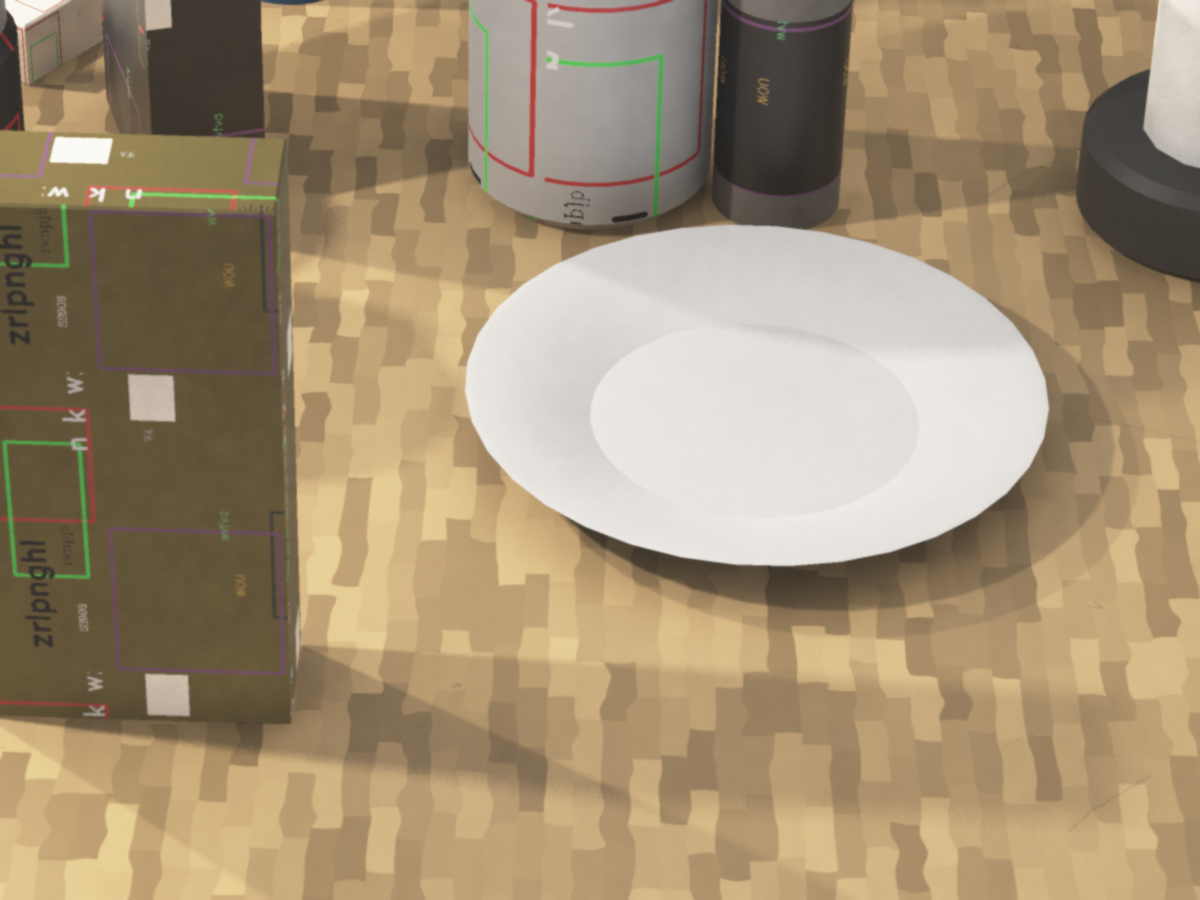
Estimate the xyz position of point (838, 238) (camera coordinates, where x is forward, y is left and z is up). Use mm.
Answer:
(1368, -82, 73)

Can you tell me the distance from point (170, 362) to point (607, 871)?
0.628 feet

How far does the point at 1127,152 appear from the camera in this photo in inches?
54.45

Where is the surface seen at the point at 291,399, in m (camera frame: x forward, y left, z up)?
(1.145, 0.089, 0.015)

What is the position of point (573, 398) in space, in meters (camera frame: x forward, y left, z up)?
(1.306, 0.009, 0.017)

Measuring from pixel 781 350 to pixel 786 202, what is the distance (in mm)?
79

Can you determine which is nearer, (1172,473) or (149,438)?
(149,438)

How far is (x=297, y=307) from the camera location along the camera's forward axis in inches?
53.39

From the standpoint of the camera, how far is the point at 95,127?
1.446 m

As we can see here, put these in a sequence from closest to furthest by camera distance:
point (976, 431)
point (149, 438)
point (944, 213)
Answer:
point (149, 438) → point (976, 431) → point (944, 213)

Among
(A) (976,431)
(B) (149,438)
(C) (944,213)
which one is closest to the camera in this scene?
(B) (149,438)

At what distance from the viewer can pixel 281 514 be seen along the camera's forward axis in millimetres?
1133

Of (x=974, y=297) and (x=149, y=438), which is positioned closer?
(x=149, y=438)

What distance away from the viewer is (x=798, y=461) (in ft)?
4.217

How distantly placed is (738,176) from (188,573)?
326 millimetres

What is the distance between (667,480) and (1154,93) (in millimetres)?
242

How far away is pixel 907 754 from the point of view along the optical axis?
1.177 metres

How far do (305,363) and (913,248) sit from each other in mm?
223

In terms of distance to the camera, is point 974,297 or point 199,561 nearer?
point 199,561

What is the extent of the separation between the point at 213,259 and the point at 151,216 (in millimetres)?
21

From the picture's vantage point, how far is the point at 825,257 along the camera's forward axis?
1.362 m

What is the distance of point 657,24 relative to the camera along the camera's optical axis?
53.11 inches

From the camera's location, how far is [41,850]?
3.720 ft
